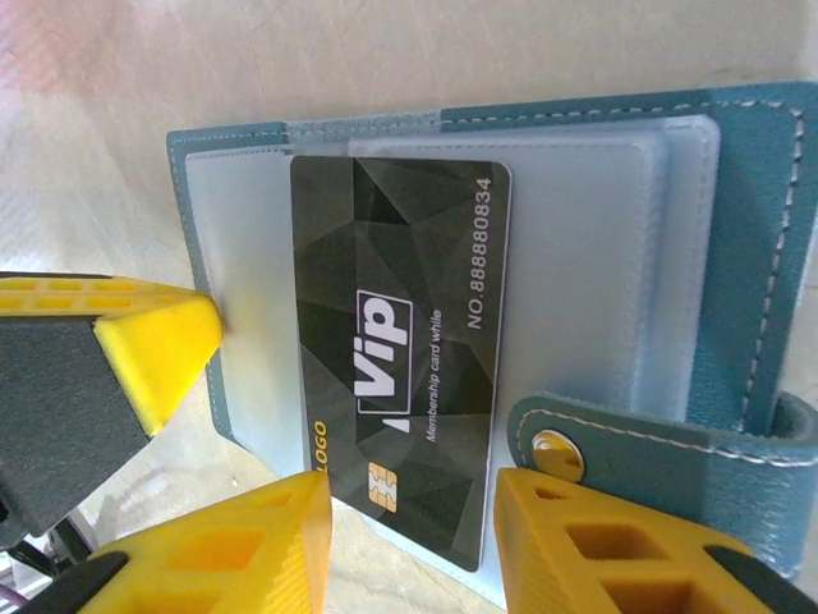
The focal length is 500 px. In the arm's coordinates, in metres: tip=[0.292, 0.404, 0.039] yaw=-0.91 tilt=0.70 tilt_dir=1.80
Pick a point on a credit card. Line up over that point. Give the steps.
Credit card: pixel (399, 239)
Spot straight below the gripper: (453, 467)
Gap right in the image ≈ -0.011 m
Gap up in the image ≈ 0.046 m
Image right, in the arm's axes = (cos(yaw), sin(yaw)) = (cos(-0.91), sin(-0.91)) = (0.614, -0.790)
Image up, in the arm's axes = (-sin(yaw), cos(yaw)) = (0.790, 0.614)
Move = gap right × image right + gap up × image up = -0.011 × (0.614, -0.790) + 0.046 × (0.790, 0.614) = (0.030, 0.037) m
Goal = tip + move = (0.292, 0.404) + (0.030, 0.037) = (0.322, 0.441) m
Length of the move = √(0.030² + 0.037²) = 0.048 m
Lined up before the move (within 0.02 m)? 0.048 ≥ 0.02, so no
